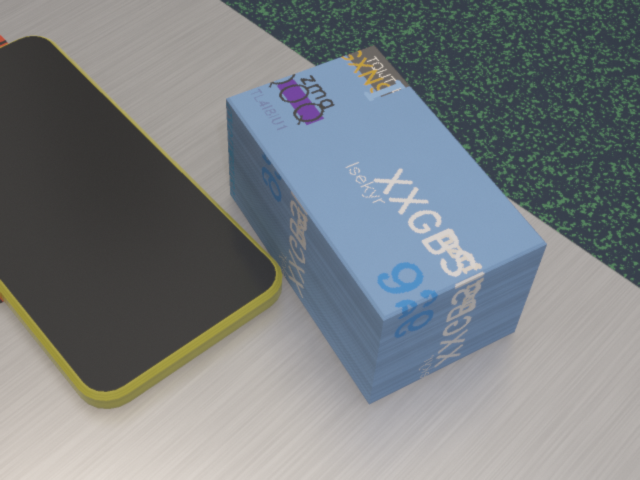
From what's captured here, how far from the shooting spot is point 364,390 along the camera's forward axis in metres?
0.290

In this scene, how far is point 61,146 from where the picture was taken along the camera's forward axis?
13.25 inches

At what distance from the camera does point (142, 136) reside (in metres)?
0.341

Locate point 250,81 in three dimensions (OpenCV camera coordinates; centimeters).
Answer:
(-2.6, -6.0, 37.3)

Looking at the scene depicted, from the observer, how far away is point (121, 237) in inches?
12.36

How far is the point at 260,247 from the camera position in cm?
31.5

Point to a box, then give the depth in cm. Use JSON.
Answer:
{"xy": [379, 220], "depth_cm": 27.4}

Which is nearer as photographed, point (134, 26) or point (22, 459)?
point (22, 459)

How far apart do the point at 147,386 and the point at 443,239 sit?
0.096 m

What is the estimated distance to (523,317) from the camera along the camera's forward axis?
0.313 metres

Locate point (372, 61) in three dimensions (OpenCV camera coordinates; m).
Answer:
(0.017, -0.056, 0.313)

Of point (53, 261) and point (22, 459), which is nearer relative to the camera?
point (22, 459)

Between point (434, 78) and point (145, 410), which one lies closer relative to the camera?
point (145, 410)

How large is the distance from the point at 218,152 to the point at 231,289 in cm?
6.6

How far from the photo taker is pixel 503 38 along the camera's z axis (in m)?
1.419

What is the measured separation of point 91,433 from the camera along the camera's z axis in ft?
0.926

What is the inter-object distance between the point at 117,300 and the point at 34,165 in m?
0.063

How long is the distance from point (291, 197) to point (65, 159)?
3.70 inches
